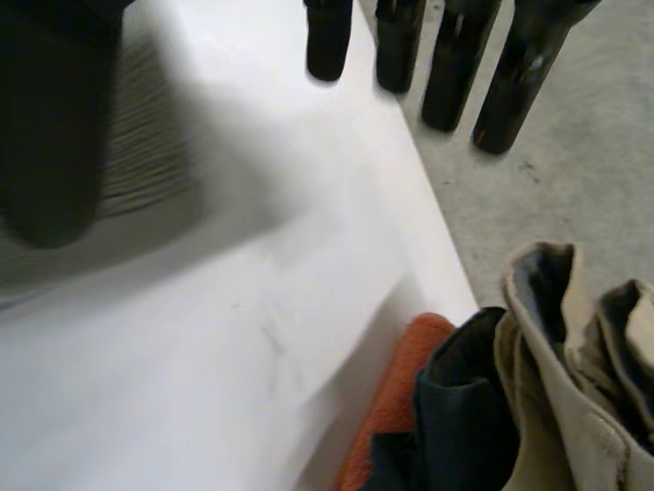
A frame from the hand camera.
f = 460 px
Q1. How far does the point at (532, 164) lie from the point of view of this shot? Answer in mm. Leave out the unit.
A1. 503

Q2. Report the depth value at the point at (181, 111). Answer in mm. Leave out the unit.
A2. 204

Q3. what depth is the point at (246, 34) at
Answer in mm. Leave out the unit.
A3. 275

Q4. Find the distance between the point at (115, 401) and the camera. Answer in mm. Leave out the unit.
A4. 140

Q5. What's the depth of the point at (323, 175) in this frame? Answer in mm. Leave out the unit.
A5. 307

